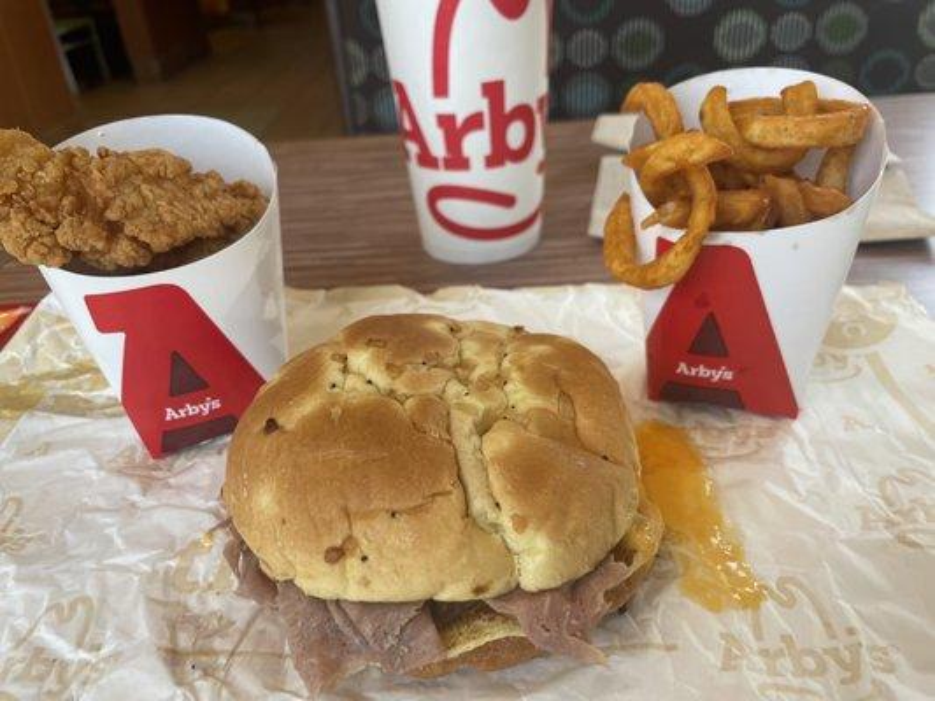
- grip width for the sandwich at column 437, row 498: 4.4 inches
- real distance the white paper cup at column 755, row 276 to the sandwich at column 437, row 498: 4.8 inches
- longest extent of the white paper cup at column 755, row 276: 4.2 inches
